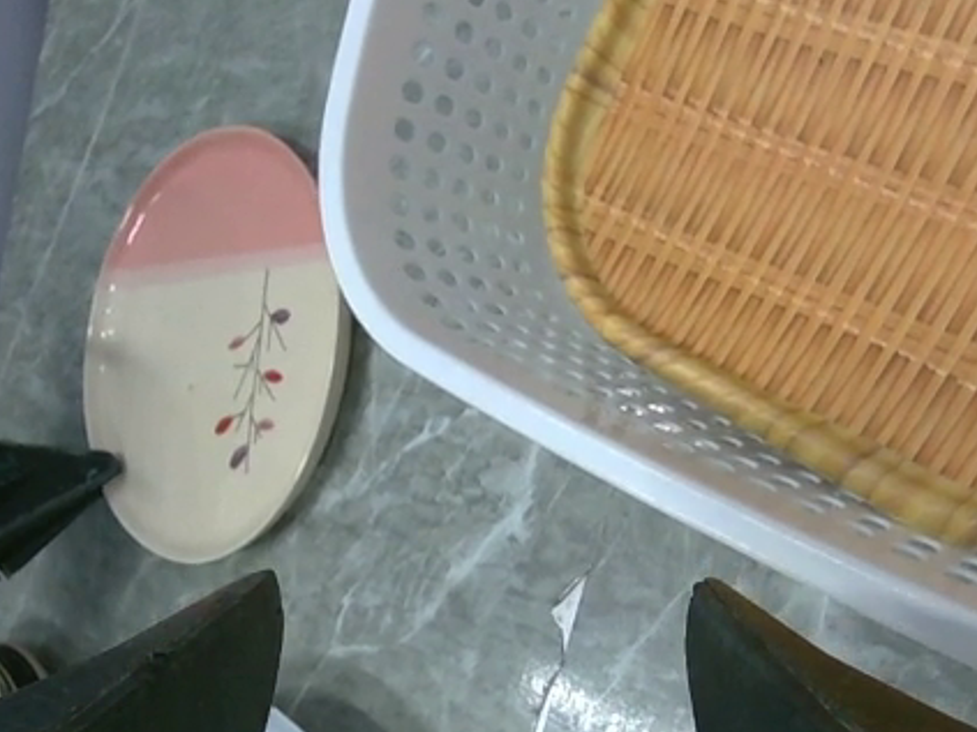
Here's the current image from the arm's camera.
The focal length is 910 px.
left or right from the gripper to the pale plate at pixel (218,333): left
left or right from the gripper to the white plastic lattice bin at pixel (463,33): left
the pale plate at pixel (218,333) forward distance from tips along the gripper's axis: 253 mm
the white plastic lattice bin at pixel (463,33) depth along approach from the gripper tips: 209 mm
